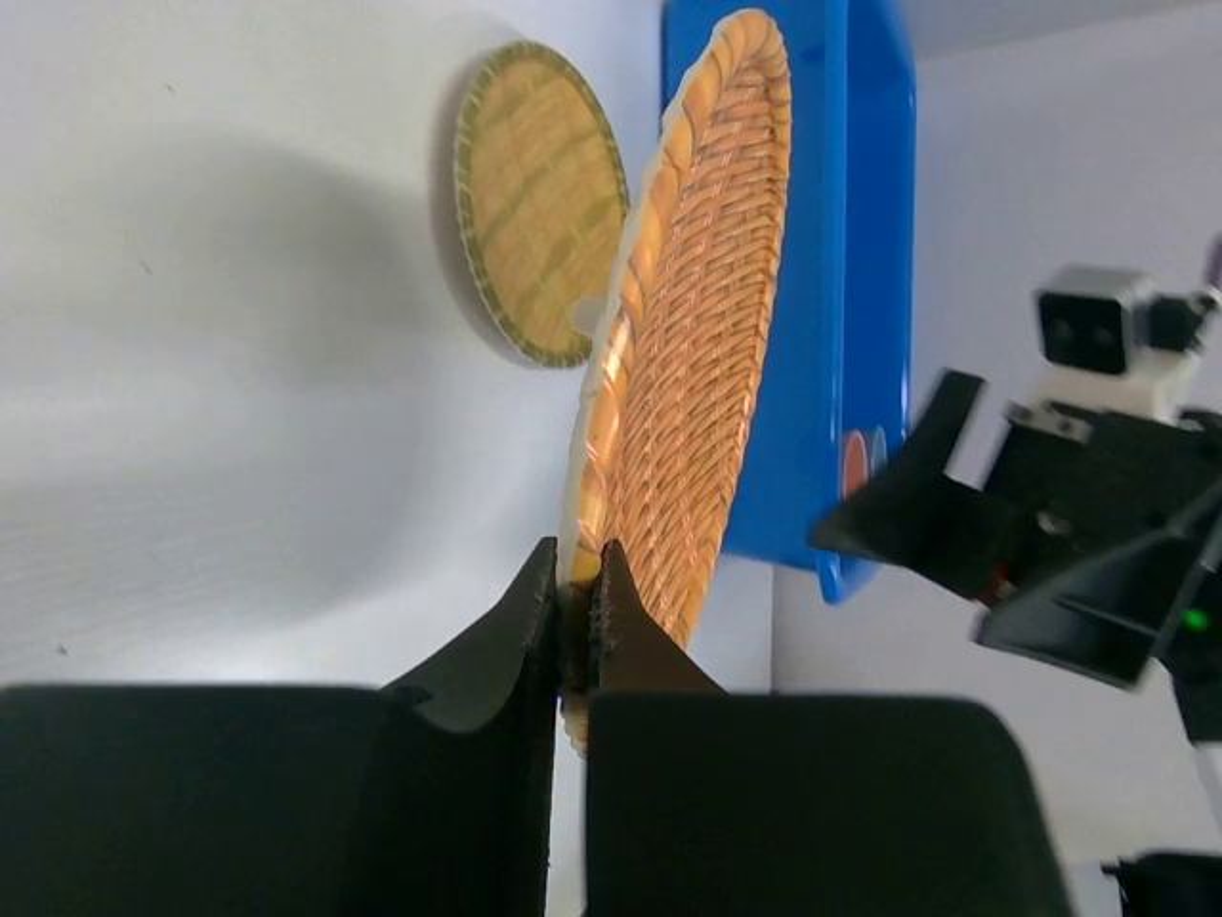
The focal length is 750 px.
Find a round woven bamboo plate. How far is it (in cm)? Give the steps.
Pixel: (541, 186)
Edges: (541, 46), (541, 363)
Apparent size = 363 - 46 = 317 px
Physical size ~ 17.4 cm
Depth = focal length * physical size / apparent size = 750 * 17.4 / 317 = 41.2 cm
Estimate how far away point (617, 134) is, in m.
0.530
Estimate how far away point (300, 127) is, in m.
0.298
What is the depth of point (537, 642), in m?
0.094
